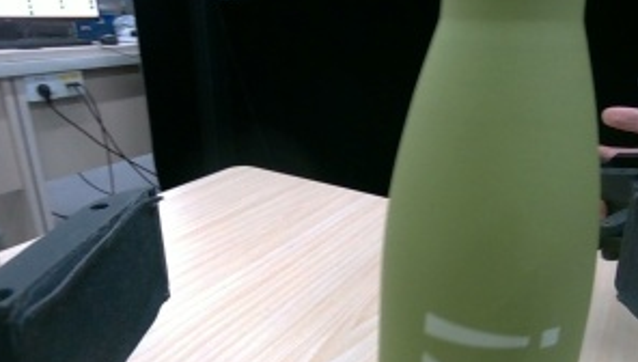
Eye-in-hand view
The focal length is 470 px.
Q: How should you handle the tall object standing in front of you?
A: Centre your jaws around its body and close them gently so that it doesn't slip or tip over.
Q: Which has the larger depth value, the spot at pixel (326, 263) or the spot at pixel (371, 158)?
A: the spot at pixel (371, 158)
Q: Give the depth of the bottle at (490, 188) relative to the camera. Answer in meters.
A: roughly 0.10 m
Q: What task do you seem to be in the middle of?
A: Reaching to grasp a green bottle
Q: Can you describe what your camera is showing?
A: A green bottle with pale markings stands close to the camera between dark gripper jaws, with a light wood-grain tabletop behind it, a black backdrop, part of a hand at the right and a desk with cables at the left.
Q: quick check: the spot at pixel (141, 37) or the spot at pixel (145, 160) closer to cam?
A: the spot at pixel (141, 37)
